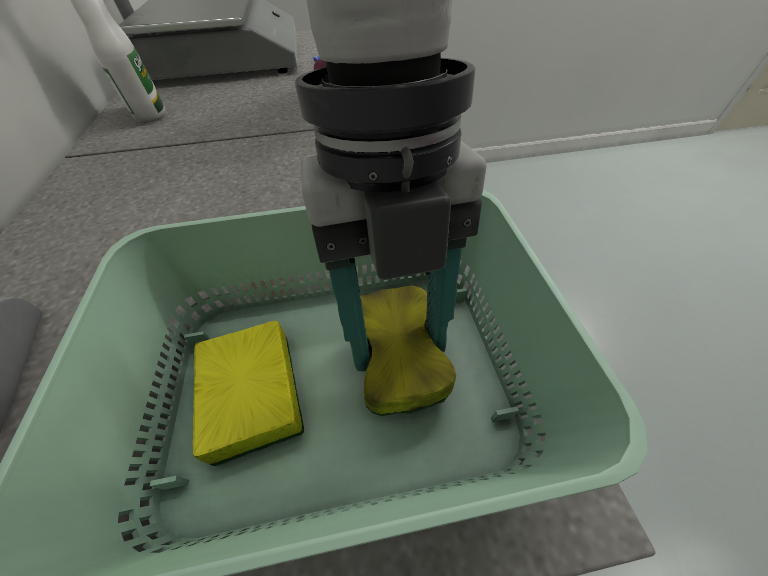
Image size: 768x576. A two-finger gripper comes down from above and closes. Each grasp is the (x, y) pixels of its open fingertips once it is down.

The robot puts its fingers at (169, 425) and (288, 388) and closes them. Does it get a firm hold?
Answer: No

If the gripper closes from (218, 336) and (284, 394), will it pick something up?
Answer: No

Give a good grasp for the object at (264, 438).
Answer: [[194, 460], [312, 402]]

